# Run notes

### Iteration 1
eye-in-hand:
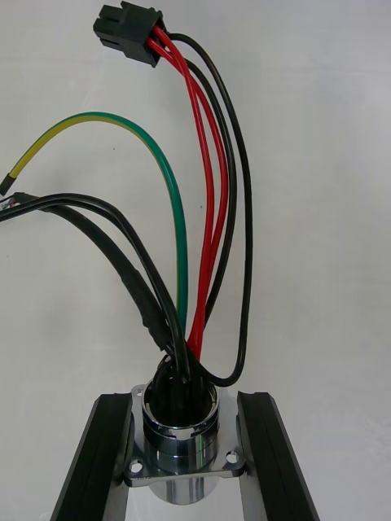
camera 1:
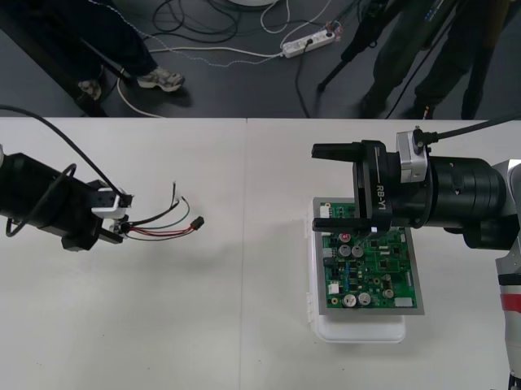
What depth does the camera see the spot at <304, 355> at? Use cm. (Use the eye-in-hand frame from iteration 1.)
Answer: Approx. 21.2 centimeters.
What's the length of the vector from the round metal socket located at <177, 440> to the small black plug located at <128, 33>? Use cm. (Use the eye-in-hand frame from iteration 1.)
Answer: Approx. 13.6 centimeters.

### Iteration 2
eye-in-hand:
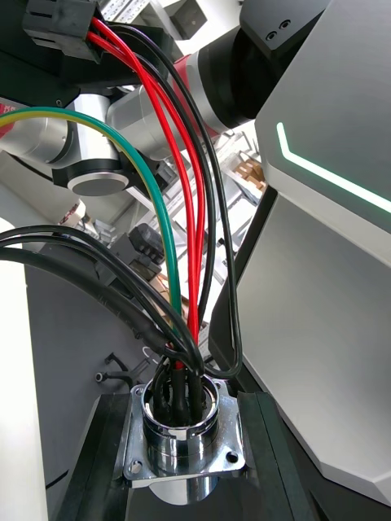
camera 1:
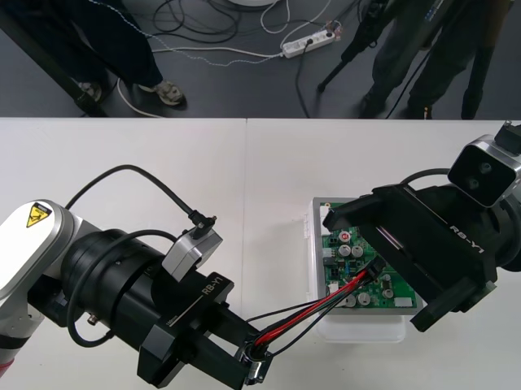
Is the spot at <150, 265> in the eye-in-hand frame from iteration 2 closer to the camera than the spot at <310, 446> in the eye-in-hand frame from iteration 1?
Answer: Nope.

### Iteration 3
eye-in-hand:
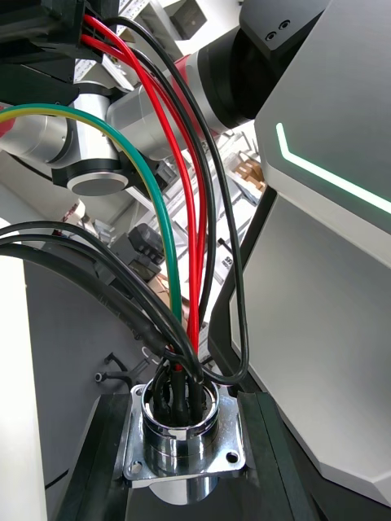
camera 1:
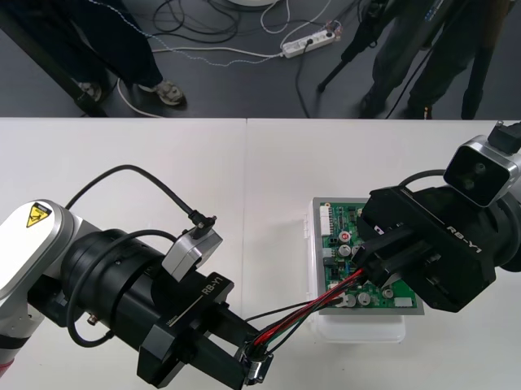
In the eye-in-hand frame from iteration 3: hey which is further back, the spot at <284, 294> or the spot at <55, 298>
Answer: The spot at <55, 298>.
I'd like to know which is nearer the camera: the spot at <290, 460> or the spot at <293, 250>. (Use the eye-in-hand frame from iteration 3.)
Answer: The spot at <290, 460>.
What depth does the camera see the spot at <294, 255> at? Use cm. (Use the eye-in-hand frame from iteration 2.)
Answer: Approx. 16.7 centimeters.
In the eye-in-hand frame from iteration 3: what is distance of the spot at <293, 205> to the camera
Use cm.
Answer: Approx. 17.3 centimeters.
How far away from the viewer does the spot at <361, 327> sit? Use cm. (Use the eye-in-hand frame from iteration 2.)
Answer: Approx. 13.9 centimeters.
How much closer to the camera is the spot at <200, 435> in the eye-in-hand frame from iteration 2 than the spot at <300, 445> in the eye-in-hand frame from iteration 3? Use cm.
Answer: 6.2 centimeters.
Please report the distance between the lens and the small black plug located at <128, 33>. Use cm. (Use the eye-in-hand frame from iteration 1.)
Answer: Approx. 11.6 centimeters.
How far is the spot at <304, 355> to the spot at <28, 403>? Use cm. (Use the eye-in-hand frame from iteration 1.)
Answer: Approx. 17.4 centimeters.
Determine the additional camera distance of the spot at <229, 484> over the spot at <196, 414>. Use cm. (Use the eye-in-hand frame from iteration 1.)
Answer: Approx. 10.0 centimeters.
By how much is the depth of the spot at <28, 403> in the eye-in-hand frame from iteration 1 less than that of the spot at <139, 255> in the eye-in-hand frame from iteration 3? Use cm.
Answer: 256.2 centimeters.
